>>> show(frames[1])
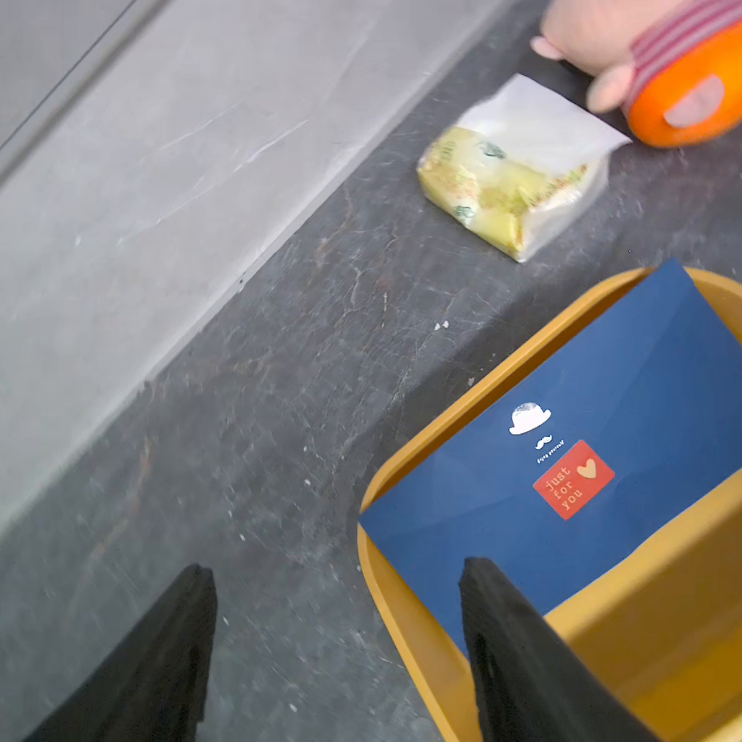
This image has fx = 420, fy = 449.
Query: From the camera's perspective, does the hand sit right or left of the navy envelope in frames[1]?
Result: left
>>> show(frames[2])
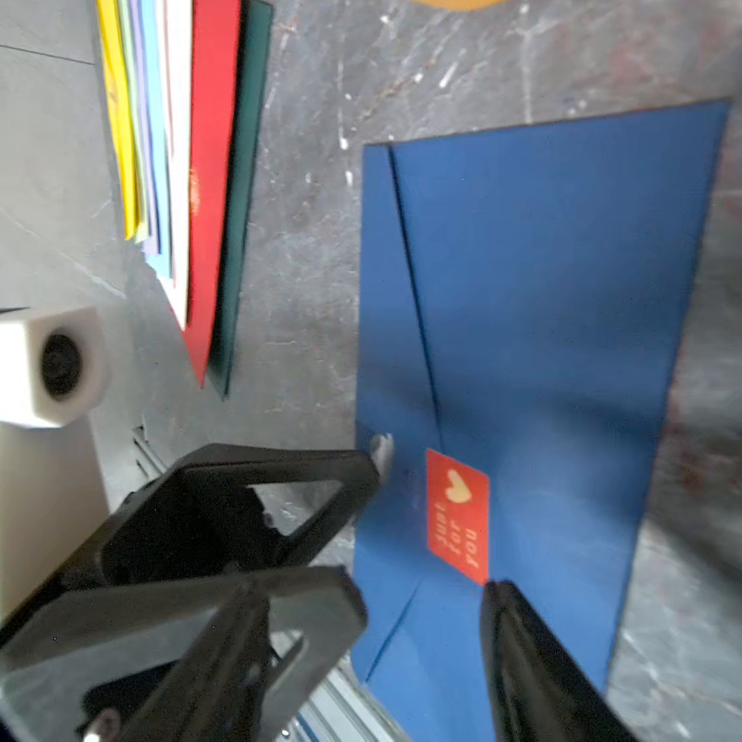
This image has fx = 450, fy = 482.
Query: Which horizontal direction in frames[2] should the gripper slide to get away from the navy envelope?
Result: left
